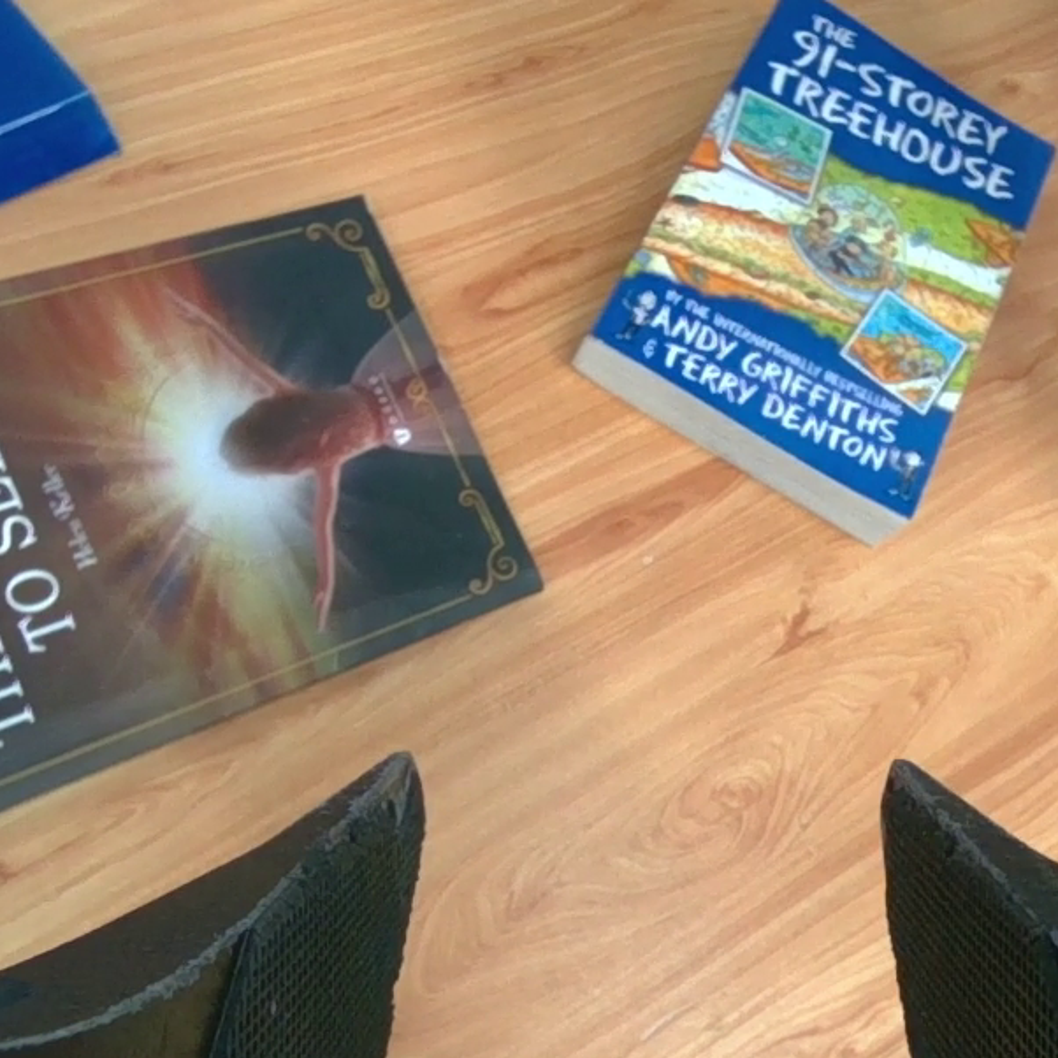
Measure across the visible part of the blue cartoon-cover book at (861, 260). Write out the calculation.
Physical size: about 13.0 cm
Endpoints: (686, 162), (986, 331)
Size in the image = sqrt((986 - 686)^2 + (331 - 162)^2) = 344 px
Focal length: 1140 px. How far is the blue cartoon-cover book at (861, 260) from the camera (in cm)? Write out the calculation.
Distance = focal length * physical size / size in the image = 1140 * 13.0 / 344 = 43.1 cm
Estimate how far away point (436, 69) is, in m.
0.42
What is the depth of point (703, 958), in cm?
36.9
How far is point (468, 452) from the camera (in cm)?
37.3
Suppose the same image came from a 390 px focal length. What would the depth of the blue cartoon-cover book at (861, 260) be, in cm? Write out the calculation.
Distance = focal length * physical size / size in the image = 390 * 13.0 / 344 = 14.7 cm
